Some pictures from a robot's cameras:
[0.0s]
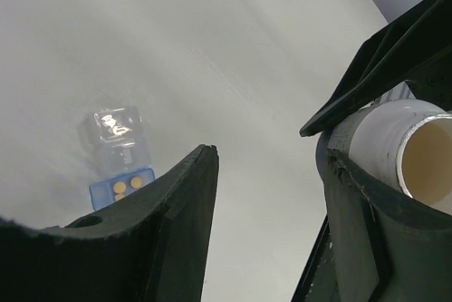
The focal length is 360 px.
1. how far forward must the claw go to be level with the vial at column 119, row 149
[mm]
87 mm
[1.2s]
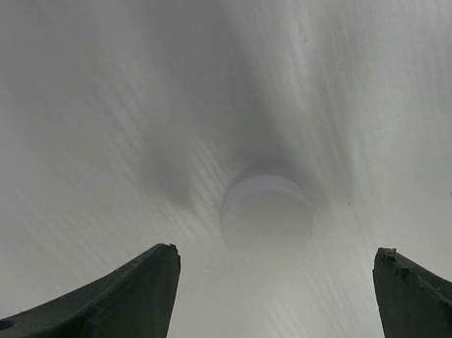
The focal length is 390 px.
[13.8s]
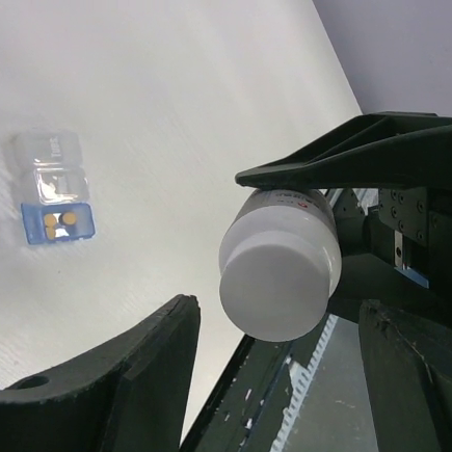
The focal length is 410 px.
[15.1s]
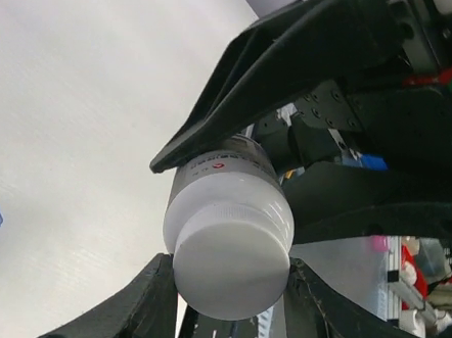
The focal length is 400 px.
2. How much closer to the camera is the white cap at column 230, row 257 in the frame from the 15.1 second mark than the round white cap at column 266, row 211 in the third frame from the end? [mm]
40 mm
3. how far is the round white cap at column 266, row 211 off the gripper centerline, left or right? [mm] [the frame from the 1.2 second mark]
4 mm to the left
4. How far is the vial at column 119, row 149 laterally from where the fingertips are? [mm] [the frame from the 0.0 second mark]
131 mm to the left
